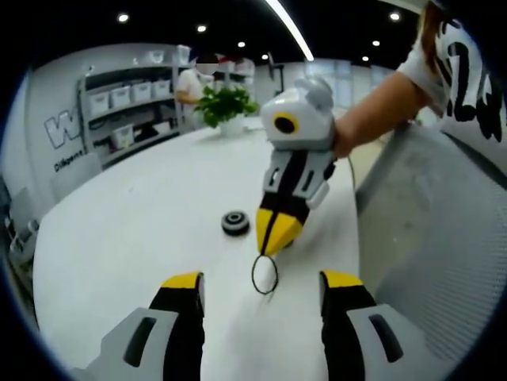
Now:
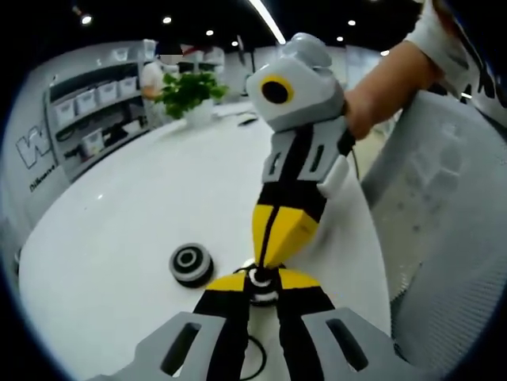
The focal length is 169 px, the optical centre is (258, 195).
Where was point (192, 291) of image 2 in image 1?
[234, 239]
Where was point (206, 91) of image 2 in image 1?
[241, 106]
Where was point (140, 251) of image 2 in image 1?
[193, 217]
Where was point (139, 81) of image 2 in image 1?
[172, 85]
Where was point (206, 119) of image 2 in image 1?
[237, 130]
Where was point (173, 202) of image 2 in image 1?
[217, 190]
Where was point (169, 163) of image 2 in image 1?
[210, 163]
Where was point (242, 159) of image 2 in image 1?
hidden
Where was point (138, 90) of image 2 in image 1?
[171, 93]
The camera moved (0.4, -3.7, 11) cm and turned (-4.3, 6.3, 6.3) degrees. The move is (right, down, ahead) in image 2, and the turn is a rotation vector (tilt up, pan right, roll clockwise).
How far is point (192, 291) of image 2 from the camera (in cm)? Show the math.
Same point in image 1: (234, 239)
Lens distortion: too large to triangulate
Estimated depth ≈ 12.7 cm
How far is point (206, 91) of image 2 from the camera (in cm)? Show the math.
Same point in image 1: (241, 106)
Lens distortion: too large to triangulate
Estimated depth ≈ 63.0 cm
